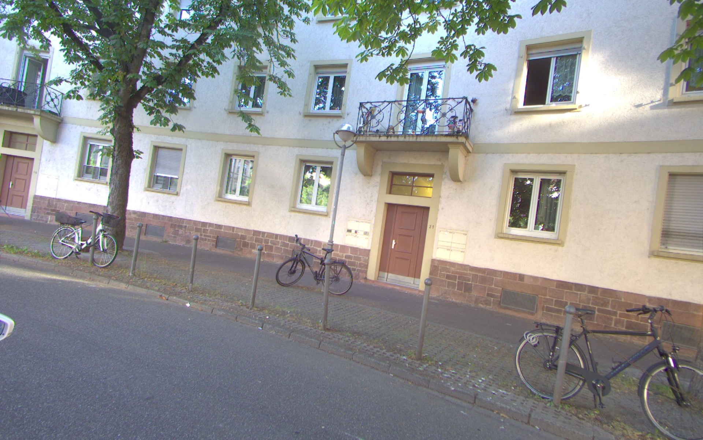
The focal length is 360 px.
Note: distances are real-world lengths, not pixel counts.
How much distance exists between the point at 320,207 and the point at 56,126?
1108 centimetres

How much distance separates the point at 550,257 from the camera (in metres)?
8.32

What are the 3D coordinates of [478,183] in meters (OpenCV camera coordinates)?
(3.22, -1.14, 9.29)

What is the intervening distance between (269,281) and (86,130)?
1079 centimetres

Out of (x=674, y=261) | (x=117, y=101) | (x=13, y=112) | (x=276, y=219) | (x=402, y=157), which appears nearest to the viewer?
(x=674, y=261)

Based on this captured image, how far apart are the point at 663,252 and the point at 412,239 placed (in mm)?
5452

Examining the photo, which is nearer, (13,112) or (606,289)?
(606,289)

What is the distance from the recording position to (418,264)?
10.2m

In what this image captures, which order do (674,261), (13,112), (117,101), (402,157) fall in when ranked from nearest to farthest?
(674,261), (117,101), (402,157), (13,112)

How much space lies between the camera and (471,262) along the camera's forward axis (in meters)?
9.23

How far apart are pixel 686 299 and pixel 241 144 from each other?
12395 mm

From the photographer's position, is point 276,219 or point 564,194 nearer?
point 564,194

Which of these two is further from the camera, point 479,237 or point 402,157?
point 402,157

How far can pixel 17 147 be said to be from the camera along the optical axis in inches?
578

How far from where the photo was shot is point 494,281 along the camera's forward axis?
886cm

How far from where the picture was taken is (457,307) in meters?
8.72

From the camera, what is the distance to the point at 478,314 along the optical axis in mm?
8168

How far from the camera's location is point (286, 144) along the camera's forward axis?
11940 mm

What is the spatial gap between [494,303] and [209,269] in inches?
282

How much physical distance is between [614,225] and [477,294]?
3.25 meters

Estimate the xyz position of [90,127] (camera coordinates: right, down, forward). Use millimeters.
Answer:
(-9993, -3755, 13776)

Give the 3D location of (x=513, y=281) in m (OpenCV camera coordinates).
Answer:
(3.82, 1.19, 8.63)

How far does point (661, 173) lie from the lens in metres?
7.31
